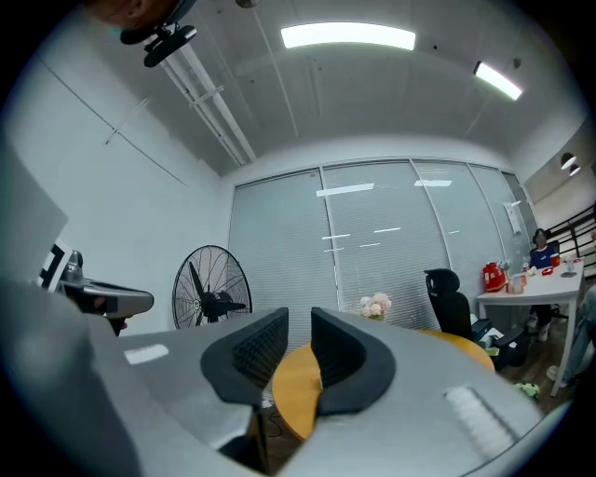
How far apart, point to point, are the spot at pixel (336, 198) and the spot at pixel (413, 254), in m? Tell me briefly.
About 0.90 m.

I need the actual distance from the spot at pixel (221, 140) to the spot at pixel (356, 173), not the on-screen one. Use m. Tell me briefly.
Around 1.61 m, point to point.

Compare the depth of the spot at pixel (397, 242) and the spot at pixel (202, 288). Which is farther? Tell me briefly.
The spot at pixel (397, 242) is further.

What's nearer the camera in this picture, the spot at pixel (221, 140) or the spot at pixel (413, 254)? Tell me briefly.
The spot at pixel (413, 254) is closer.

